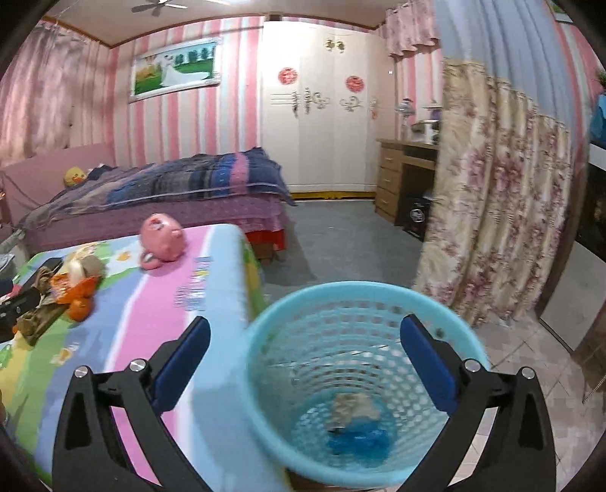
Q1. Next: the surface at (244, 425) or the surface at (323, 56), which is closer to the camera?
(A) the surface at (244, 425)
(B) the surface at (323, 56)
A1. A

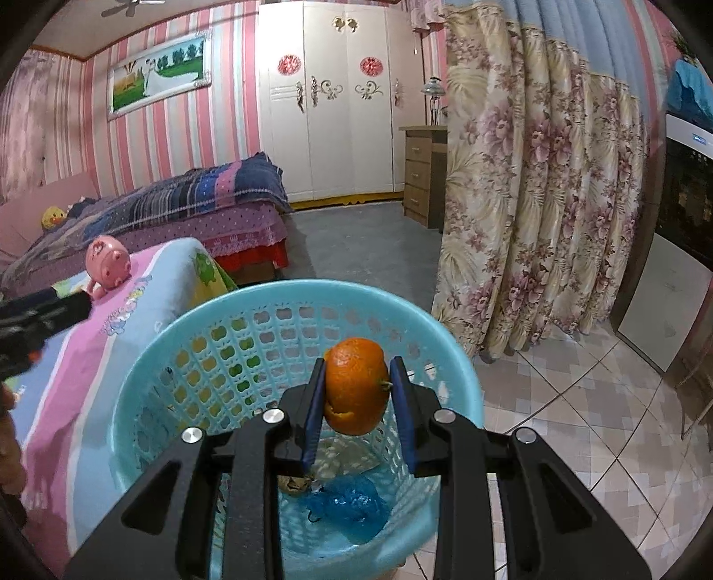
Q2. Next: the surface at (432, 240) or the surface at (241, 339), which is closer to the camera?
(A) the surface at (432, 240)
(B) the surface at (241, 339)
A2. B

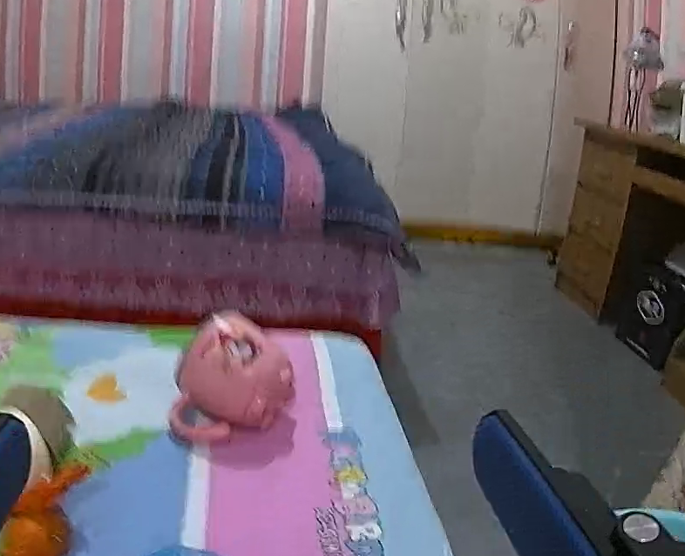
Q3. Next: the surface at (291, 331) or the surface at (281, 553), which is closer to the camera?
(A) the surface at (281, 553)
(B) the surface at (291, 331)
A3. A

